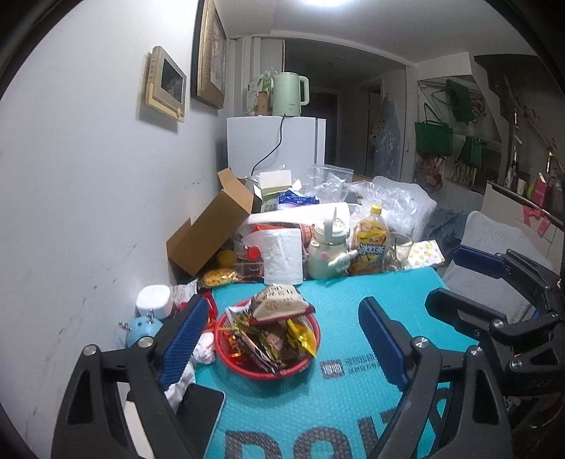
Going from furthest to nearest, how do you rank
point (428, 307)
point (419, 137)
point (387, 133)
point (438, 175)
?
point (387, 133) > point (438, 175) > point (419, 137) > point (428, 307)

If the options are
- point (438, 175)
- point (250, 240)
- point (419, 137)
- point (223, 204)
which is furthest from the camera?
point (438, 175)

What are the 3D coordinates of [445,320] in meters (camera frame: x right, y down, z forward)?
(0.094, 0.047, 0.092)

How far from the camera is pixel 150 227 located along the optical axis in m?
0.414

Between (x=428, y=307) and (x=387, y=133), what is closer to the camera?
(x=428, y=307)

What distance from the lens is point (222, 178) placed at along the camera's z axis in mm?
491

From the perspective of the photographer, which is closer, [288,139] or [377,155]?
[288,139]

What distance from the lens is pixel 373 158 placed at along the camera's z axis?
85.07 inches

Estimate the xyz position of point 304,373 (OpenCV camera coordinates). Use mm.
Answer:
(41, 232, 320)

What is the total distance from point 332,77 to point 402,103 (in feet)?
5.281

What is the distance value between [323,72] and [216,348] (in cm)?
347.7

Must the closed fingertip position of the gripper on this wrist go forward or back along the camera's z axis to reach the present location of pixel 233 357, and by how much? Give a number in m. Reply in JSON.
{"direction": "forward", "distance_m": 0.177}

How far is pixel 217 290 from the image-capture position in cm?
49.7

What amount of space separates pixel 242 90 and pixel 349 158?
255.0 centimetres

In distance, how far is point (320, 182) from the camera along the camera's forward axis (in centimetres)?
77.0

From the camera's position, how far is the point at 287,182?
789 millimetres

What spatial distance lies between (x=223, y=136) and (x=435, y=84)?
7.105 ft

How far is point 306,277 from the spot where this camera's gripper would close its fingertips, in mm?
441

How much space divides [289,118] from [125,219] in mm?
923

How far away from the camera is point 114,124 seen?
0.246 meters

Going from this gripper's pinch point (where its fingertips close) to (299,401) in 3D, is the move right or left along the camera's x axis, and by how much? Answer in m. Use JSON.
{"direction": "right", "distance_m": 0.029}

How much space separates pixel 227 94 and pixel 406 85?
165.7 cm

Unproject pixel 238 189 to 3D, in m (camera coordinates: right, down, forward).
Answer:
(-0.118, -0.136, 0.583)

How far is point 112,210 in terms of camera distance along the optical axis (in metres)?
0.275

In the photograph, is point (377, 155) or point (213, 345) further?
point (377, 155)

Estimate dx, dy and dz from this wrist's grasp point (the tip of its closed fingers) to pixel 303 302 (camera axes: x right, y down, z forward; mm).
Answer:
(32, 58, 177)

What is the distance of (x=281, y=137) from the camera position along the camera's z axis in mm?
1006
